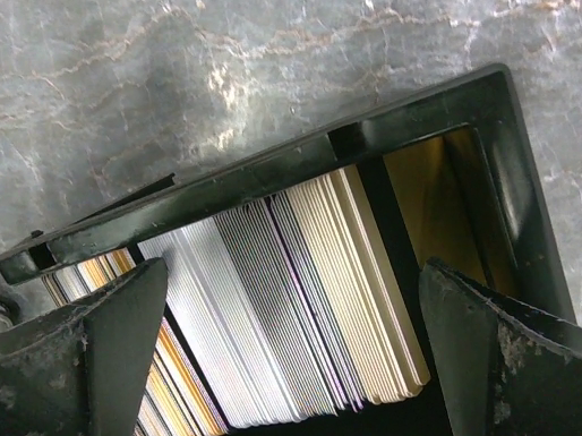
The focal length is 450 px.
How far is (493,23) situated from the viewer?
0.497 feet

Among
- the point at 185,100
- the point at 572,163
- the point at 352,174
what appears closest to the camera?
the point at 352,174

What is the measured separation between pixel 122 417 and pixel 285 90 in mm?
124

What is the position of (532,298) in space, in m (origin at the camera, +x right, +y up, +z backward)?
(0.064, -0.021, -0.115)

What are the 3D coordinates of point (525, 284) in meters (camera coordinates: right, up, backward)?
(0.062, -0.018, -0.115)

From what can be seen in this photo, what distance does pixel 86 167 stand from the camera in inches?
7.92

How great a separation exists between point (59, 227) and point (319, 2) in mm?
157

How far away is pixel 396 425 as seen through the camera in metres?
0.16

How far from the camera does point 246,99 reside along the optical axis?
6.96 inches

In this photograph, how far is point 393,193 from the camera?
137mm

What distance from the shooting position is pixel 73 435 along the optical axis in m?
0.09

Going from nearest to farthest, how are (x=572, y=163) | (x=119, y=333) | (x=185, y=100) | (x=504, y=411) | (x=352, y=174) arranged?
1. (x=504, y=411)
2. (x=119, y=333)
3. (x=352, y=174)
4. (x=572, y=163)
5. (x=185, y=100)

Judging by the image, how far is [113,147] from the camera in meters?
0.20

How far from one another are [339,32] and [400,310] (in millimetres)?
102

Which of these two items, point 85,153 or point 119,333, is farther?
point 85,153

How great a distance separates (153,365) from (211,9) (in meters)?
0.14

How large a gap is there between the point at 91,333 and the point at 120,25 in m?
0.13

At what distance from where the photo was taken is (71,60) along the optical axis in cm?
18.6

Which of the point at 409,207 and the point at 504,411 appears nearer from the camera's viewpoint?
the point at 504,411

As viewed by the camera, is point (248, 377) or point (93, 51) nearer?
point (248, 377)

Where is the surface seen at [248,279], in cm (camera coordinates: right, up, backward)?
(-1.4, -2.0, -14.8)

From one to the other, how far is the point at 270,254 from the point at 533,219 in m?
0.08

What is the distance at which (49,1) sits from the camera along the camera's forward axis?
0.18 m
